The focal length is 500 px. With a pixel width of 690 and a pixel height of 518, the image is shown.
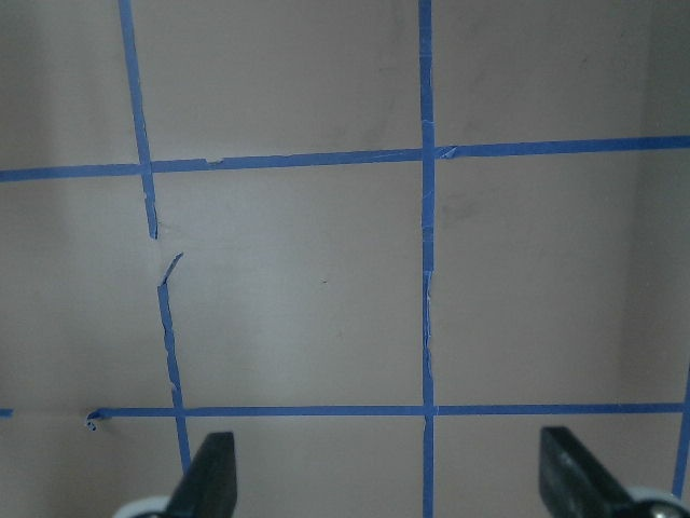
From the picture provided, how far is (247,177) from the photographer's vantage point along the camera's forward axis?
43.5cm

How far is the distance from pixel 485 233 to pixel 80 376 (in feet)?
1.366

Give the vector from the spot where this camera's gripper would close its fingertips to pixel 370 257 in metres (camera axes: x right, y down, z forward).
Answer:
(0.006, -0.059, 0.287)

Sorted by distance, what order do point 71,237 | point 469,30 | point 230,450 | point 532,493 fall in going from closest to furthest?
1. point 230,450
2. point 469,30
3. point 71,237
4. point 532,493

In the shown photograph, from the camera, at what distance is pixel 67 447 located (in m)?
0.519

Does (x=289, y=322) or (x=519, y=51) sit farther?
(x=289, y=322)

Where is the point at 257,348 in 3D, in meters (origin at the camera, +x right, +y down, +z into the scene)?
(-0.090, 0.088, 0.476)

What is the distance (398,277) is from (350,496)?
9.46 inches

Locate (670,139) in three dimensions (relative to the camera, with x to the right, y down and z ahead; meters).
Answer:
(0.260, -0.095, 0.405)

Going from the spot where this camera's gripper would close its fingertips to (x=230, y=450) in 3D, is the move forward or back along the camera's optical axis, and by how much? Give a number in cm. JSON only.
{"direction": "back", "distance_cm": 2.3}

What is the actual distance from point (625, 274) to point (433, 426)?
225mm

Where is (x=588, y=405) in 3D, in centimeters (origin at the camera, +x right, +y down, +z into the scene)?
(22.3, 14.1, 46.9)

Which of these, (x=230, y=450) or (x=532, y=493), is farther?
(x=532, y=493)

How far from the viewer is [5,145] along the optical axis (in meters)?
0.441

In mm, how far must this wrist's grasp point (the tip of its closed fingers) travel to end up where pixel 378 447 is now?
360

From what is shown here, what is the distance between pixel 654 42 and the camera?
387 mm

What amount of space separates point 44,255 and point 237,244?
0.185 m

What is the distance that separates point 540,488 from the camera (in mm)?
147

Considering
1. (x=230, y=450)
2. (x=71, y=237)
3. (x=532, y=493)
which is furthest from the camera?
(x=532, y=493)

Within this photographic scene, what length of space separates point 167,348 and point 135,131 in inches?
8.03

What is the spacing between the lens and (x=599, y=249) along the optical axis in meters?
0.432

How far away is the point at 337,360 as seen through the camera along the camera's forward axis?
1.557 feet

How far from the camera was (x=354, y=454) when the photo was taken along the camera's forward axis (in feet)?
1.637

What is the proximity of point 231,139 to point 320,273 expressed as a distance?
0.461ft

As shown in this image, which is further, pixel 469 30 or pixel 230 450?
pixel 469 30

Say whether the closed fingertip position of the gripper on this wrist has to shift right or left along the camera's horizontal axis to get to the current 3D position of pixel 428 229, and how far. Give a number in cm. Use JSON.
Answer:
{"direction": "right", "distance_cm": 5.7}

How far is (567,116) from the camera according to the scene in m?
0.406
